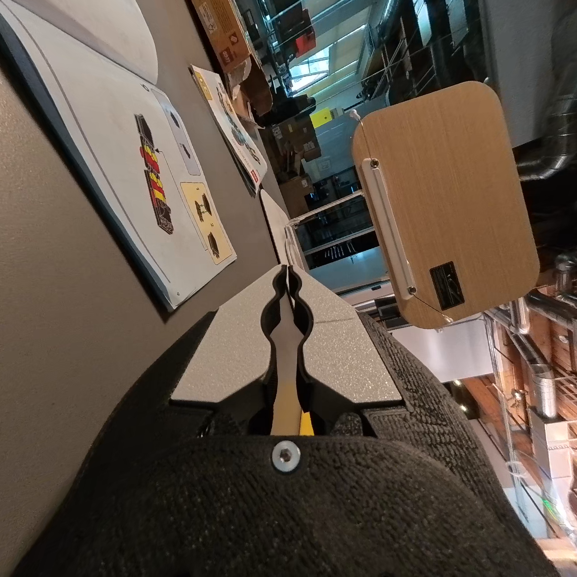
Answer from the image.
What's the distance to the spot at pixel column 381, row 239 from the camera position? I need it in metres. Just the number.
0.366
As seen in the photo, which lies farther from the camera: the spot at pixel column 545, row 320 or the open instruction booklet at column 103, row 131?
spot at pixel column 545, row 320
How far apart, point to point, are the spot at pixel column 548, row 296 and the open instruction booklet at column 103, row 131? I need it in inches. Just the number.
163.4
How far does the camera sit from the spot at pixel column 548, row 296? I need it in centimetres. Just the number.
283.3
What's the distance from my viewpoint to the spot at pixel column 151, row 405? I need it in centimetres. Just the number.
6.4
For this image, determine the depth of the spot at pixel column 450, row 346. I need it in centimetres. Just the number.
486.2
